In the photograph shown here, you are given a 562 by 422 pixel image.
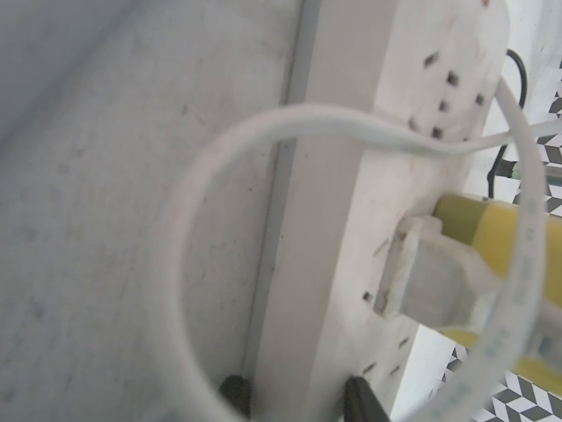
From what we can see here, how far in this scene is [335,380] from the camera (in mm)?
93

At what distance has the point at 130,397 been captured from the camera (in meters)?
0.075

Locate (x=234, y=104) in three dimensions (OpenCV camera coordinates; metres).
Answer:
(-0.010, -0.022, 0.066)

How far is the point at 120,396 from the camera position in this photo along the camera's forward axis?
0.237ft

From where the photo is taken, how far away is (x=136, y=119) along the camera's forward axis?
53 millimetres

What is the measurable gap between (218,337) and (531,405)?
74.5 cm

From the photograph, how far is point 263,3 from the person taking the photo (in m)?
0.063

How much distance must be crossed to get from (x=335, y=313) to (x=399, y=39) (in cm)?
6.7

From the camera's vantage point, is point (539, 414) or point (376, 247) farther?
point (539, 414)

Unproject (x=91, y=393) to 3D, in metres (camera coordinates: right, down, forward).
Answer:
(-0.042, 0.037, 0.066)

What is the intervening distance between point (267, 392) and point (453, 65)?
0.104 metres

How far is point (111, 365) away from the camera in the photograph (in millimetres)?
68

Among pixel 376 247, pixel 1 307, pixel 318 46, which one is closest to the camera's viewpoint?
pixel 1 307

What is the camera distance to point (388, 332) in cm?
11.2

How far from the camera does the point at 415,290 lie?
0.330ft

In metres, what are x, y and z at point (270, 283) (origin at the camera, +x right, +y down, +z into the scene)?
(-0.003, 0.021, 0.095)

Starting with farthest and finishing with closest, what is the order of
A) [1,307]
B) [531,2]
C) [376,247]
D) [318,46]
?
[531,2], [376,247], [318,46], [1,307]

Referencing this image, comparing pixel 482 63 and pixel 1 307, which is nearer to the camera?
pixel 1 307

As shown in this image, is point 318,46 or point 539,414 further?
point 539,414

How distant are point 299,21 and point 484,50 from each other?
2.75 inches

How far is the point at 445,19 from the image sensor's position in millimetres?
79

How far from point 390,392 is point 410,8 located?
0.414ft

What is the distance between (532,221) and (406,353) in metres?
0.071
